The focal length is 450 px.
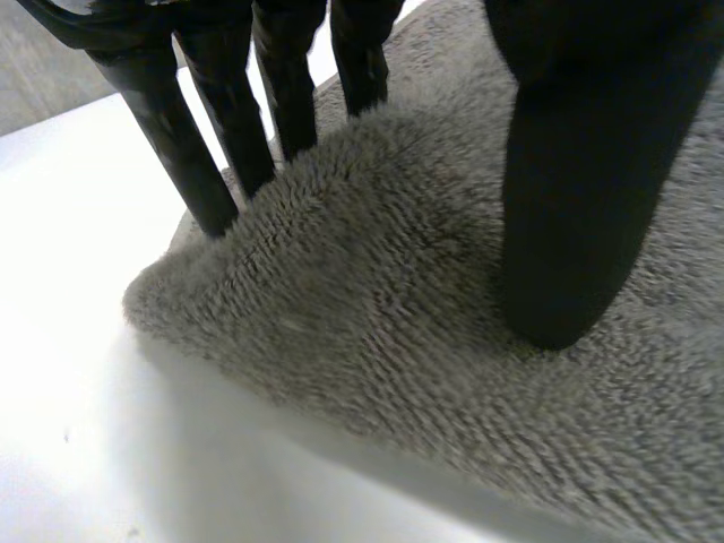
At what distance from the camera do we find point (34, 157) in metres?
0.43

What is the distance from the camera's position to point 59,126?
19.99 inches

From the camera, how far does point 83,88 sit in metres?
0.56

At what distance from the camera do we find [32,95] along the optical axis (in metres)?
0.52

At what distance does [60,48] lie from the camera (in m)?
0.53

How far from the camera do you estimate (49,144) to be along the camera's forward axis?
0.46 m
